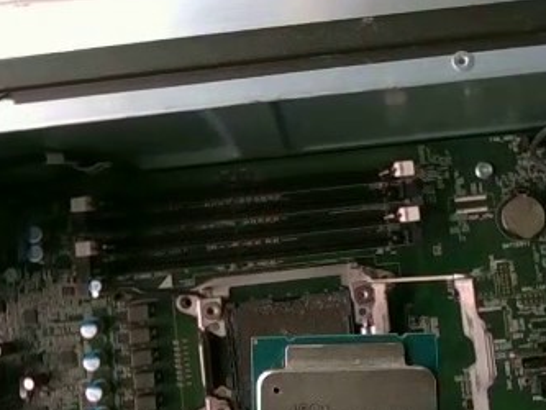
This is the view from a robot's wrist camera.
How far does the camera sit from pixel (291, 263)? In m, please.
~0.306 m
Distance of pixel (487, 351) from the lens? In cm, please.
~29.7 cm
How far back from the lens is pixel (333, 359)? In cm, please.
~15.9 cm
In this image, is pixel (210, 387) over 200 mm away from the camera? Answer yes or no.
yes
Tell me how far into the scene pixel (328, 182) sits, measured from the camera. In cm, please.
~30.7 cm
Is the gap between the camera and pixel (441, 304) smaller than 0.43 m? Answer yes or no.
yes
